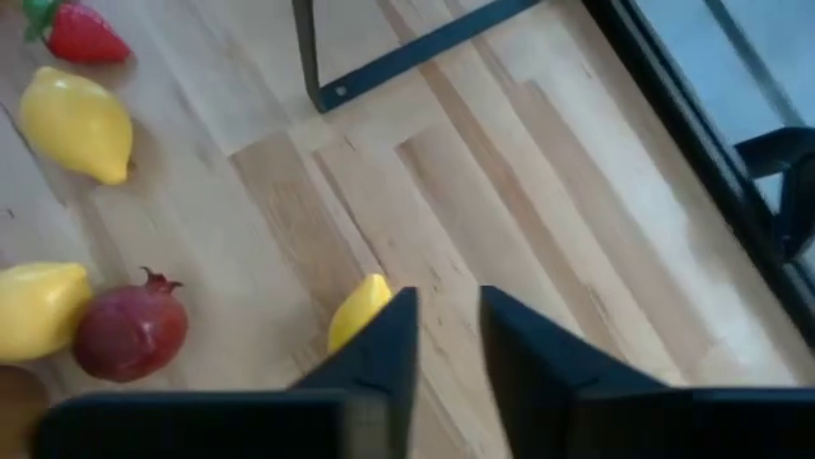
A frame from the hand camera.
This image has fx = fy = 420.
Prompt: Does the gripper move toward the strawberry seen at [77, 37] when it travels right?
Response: No

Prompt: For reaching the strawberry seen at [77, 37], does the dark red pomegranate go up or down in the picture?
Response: Up

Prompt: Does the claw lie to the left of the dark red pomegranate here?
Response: No

